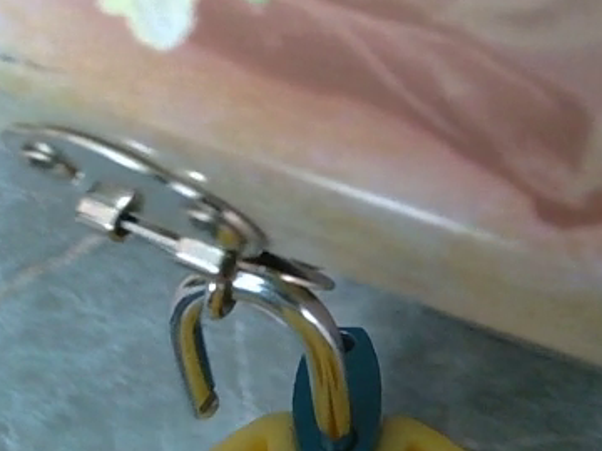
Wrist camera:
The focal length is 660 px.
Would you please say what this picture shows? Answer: It shows a close-up of an open padlock hanging from a shiny metal latch on a pink and cream object.
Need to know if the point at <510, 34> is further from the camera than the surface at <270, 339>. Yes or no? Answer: no
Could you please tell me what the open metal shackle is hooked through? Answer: The shackle is hooked through the metal latch on the side of the pinkish object.
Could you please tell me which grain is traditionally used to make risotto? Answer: Short-grain rice, such as arborio.
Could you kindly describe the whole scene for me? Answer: A pink and cream object with a smooth, rounded edge fills the top of the view, and a shiny metal latch is attached to its side. An open padlock with a dark teal body hangs from the latch, with yellow gripper fingers around it at the bottom. Behind them is a grey-green surface with some pale lines.
